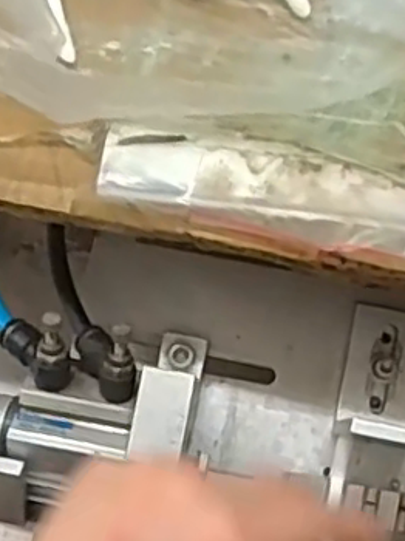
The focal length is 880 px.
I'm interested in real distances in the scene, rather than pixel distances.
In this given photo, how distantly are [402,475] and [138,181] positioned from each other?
0.181 metres

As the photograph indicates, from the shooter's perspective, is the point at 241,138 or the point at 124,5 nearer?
the point at 241,138

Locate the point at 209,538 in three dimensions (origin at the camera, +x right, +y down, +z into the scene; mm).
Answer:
(2, 76, 242)

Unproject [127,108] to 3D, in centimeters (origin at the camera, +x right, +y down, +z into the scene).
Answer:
(-2.8, -5.9, 33.3)

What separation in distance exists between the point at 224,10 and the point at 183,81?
43 mm

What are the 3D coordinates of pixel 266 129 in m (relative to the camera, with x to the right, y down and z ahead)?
(0.024, -0.053, 0.338)

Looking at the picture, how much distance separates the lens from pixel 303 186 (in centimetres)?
31.3

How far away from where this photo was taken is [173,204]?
31.6 centimetres

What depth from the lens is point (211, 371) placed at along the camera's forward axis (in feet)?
1.303

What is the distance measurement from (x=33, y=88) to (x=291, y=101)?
0.328ft

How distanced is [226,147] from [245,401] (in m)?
0.127

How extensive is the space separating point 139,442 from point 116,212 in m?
0.086

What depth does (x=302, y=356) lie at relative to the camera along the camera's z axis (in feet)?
1.303

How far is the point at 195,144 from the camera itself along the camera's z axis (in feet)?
1.060

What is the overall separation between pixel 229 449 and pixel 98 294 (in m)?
0.094

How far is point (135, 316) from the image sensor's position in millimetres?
405

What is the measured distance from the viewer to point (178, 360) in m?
0.382

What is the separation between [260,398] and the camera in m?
0.395

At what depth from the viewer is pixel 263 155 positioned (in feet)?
1.051
